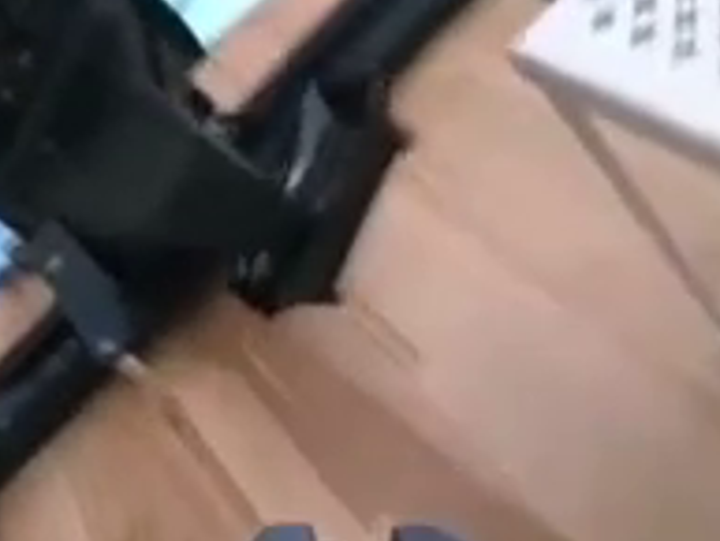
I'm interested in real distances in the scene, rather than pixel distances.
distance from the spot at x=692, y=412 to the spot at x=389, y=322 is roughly 15.9 centimeters
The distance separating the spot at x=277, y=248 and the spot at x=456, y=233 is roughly 24.4 centimeters.
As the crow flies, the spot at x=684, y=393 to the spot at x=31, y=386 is 36.4 centimeters.
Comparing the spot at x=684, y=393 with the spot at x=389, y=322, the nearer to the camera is the spot at x=684, y=393.
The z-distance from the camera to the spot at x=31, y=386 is 64.9 centimeters.
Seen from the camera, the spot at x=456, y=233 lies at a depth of 55.8 centimeters.
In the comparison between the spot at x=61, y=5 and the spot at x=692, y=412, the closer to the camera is the spot at x=61, y=5.
